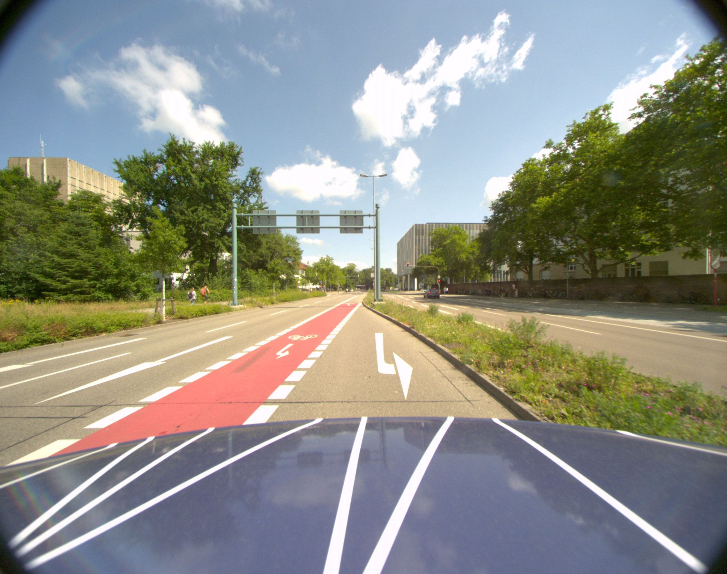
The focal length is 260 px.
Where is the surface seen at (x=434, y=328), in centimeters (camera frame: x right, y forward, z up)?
(205, 755, -115)

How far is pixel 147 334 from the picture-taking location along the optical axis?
33.8 feet

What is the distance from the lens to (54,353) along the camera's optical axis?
7.48m

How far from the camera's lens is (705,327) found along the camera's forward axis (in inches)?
421

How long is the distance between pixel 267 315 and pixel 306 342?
930 cm

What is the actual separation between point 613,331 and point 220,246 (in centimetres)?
3103

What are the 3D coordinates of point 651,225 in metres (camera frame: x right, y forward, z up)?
(24.43, 21.76, 5.46)

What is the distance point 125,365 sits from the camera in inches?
239

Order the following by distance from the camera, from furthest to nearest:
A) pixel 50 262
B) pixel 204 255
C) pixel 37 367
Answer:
1. pixel 204 255
2. pixel 50 262
3. pixel 37 367

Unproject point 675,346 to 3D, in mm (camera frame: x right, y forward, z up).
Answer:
(8660, 7118, -1572)

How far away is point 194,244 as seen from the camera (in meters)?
27.7

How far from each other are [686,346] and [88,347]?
17910 millimetres

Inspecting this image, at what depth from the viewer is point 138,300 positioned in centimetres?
1983

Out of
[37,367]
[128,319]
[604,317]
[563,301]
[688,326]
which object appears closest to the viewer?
[37,367]

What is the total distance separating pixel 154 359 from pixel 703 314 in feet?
77.8

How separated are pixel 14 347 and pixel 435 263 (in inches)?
2065

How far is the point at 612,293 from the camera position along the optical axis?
937 inches

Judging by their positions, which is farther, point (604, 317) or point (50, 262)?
point (50, 262)

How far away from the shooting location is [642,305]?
63.2 feet

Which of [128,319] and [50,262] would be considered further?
[50,262]

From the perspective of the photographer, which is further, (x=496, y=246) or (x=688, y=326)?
(x=496, y=246)

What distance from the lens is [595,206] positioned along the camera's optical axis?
19.6 m

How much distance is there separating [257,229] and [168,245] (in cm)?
759
